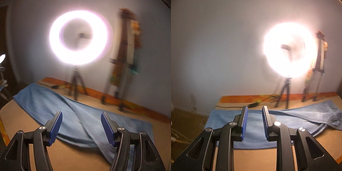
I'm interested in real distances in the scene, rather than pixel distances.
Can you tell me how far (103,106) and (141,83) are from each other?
268 millimetres

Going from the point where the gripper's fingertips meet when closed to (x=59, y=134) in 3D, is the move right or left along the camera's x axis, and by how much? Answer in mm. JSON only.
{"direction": "left", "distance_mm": 100}

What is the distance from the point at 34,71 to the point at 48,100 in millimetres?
652

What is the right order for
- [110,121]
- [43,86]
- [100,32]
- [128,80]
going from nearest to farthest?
[110,121] < [100,32] < [128,80] < [43,86]

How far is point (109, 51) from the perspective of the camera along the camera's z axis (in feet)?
1.309

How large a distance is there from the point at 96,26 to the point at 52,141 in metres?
0.340

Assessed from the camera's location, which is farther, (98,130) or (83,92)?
(83,92)

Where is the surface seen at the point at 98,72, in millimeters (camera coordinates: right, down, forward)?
(84, -78, 505)

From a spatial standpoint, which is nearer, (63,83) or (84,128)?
(84,128)

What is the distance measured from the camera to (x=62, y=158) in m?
0.204

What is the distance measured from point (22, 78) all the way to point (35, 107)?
1.313 metres

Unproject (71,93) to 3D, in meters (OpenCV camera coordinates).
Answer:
(-0.089, 0.055, 0.524)

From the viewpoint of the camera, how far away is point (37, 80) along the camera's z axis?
0.968 m

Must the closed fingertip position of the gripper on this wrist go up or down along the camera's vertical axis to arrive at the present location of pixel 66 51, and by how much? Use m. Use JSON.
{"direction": "up", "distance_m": 0.201}

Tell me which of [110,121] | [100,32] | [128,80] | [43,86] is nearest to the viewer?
[110,121]

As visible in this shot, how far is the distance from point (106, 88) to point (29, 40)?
0.941m

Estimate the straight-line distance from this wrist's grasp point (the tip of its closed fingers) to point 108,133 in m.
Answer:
0.061

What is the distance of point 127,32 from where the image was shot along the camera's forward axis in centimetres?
26.1

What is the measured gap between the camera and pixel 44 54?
25.70 inches

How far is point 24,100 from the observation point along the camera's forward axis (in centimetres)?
45.2

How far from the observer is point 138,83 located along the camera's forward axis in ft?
1.320

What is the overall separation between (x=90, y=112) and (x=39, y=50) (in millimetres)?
724

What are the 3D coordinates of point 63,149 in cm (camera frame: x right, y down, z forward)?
(-8.1, 24.9, 23.9)

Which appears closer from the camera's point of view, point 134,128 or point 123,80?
point 134,128

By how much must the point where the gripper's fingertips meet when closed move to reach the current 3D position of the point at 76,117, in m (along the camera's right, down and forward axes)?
(-0.035, 0.109, 0.244)

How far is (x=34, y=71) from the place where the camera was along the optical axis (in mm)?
875

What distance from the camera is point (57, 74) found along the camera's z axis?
70.3cm
